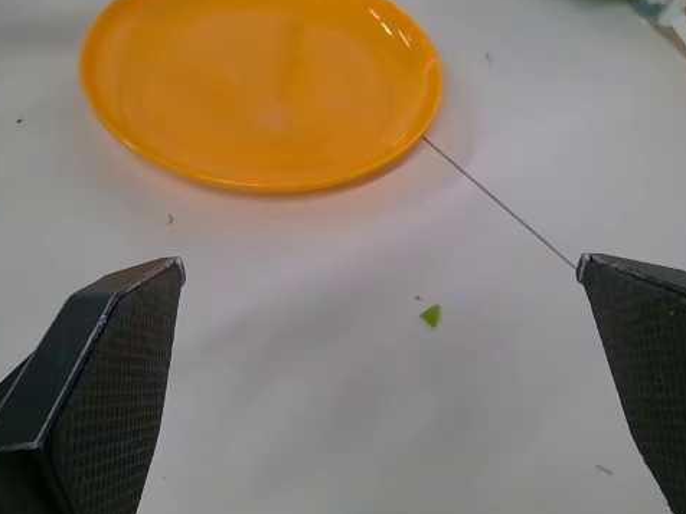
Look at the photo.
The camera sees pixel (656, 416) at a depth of nine centimetres.
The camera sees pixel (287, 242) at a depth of thirty centimetres.
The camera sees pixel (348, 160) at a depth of thirty-three centimetres.
